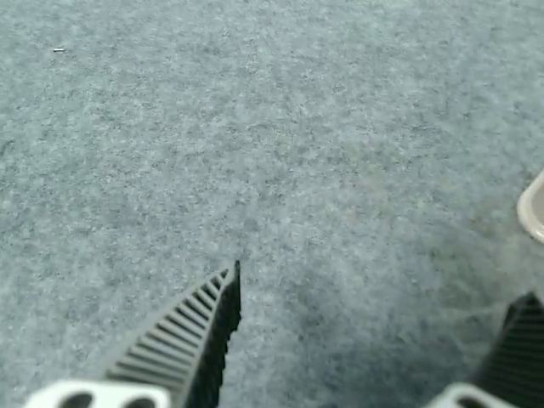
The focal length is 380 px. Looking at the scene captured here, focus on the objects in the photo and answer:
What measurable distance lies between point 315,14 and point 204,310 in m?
0.266

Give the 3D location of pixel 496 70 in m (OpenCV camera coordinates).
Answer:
(0.146, -0.086, 0.248)

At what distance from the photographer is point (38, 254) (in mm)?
210

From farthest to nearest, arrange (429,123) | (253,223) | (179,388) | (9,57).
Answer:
(9,57)
(429,123)
(253,223)
(179,388)

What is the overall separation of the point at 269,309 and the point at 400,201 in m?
0.089

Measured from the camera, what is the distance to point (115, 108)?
0.263 m

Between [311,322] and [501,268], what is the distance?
0.093m

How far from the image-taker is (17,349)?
0.601 feet

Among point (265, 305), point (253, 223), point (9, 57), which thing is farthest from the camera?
point (9, 57)

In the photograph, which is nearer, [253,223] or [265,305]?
[265,305]

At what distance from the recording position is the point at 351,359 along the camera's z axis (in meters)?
0.166

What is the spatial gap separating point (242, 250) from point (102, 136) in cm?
12.8

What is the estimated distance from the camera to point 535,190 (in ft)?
0.642

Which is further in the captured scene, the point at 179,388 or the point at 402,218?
the point at 402,218

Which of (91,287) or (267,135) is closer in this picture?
(91,287)

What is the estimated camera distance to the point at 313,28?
28.7cm

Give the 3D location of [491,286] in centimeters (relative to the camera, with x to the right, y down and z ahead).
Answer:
(10.1, 3.8, 17.6)

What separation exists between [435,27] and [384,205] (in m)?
0.157

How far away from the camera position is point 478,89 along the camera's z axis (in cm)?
24.0

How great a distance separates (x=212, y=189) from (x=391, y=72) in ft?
0.468

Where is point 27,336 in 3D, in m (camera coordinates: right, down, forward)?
(-0.118, 0.064, 0.186)

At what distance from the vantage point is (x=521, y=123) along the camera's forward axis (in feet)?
0.732

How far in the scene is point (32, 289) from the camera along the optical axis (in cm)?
19.9
